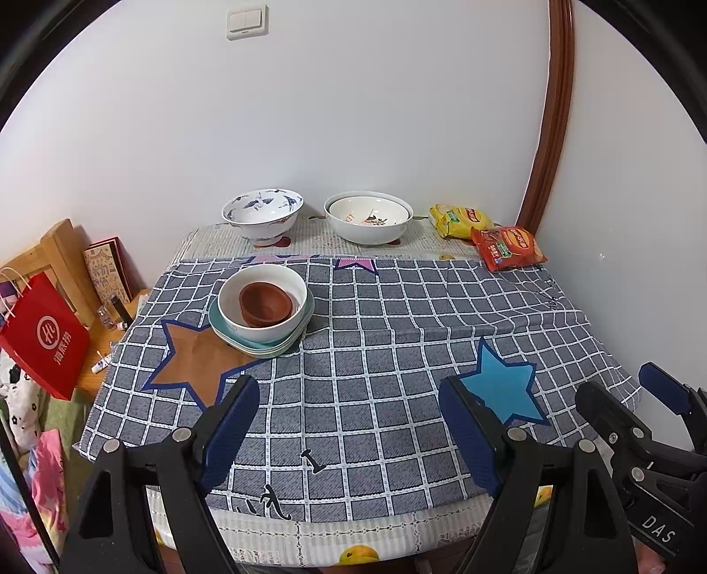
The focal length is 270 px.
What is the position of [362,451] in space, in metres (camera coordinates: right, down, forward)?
(0.015, 0.163, 0.277)

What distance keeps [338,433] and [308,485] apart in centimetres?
7.2

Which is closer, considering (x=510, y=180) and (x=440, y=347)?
(x=440, y=347)

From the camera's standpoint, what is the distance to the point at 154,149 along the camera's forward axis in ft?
1.537

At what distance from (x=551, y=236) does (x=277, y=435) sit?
2.858 ft

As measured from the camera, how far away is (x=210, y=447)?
0.068 m

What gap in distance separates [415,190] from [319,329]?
48.7 centimetres

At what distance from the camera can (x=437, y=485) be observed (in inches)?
9.66

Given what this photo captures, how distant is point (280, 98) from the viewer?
0.465 m

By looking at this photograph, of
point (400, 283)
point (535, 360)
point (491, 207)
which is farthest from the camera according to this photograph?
point (491, 207)

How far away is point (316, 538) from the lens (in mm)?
205

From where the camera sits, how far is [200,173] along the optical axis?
54.9cm

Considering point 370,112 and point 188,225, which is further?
point 188,225

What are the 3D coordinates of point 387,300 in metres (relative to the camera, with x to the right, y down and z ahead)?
(0.065, -0.011, 0.459)

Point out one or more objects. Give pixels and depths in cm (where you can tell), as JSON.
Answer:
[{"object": "red paper bag", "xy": [42, 340]}, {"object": "checked cloth", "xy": [398, 331], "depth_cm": 38.2}, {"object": "white bowl", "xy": [265, 309], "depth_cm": 36.6}, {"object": "blue-patterned bowl", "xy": [263, 215]}]

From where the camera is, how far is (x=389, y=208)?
63.0 centimetres

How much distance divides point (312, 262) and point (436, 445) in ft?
1.210

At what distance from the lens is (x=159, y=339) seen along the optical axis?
0.348m
